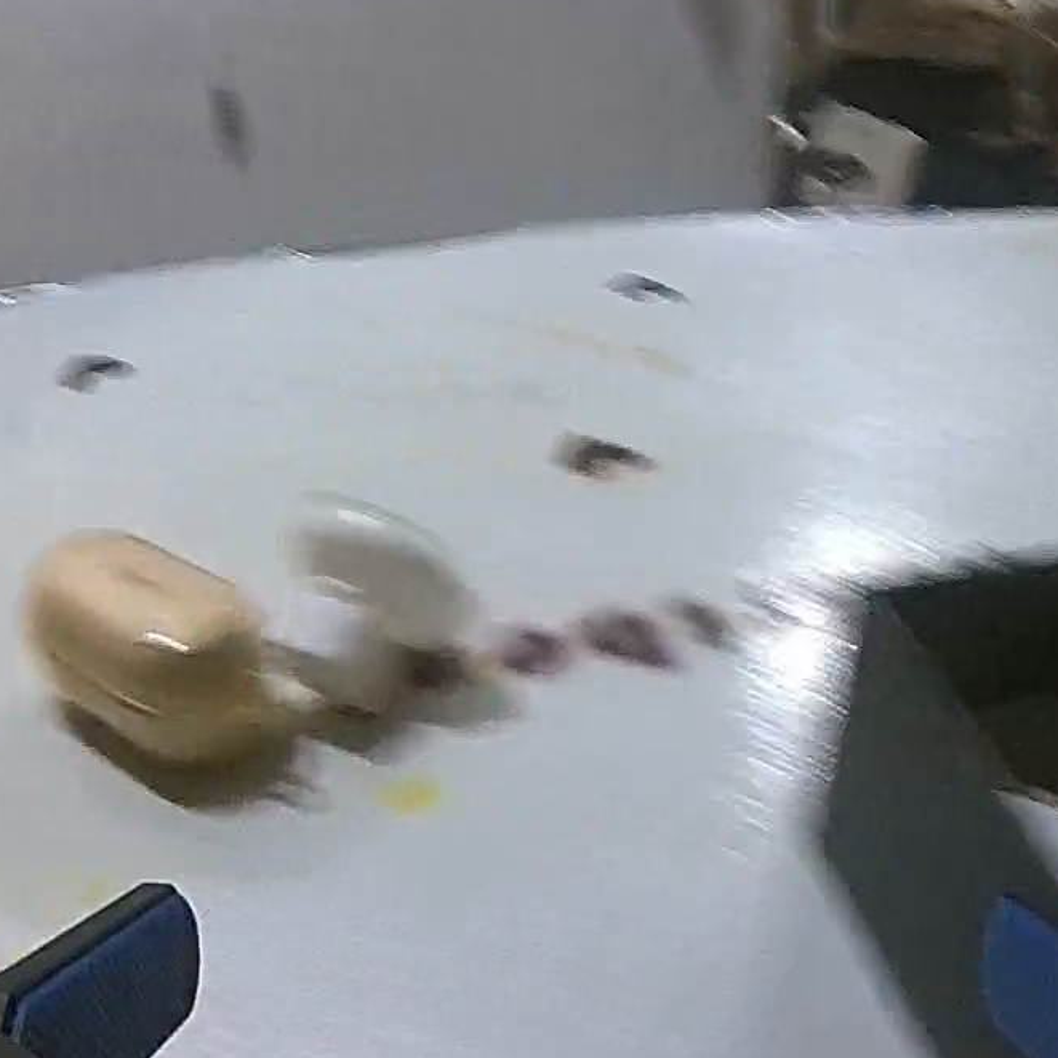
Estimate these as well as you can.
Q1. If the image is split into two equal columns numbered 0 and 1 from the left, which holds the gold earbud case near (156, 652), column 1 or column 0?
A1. column 0

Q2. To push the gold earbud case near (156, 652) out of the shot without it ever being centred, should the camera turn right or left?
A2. right

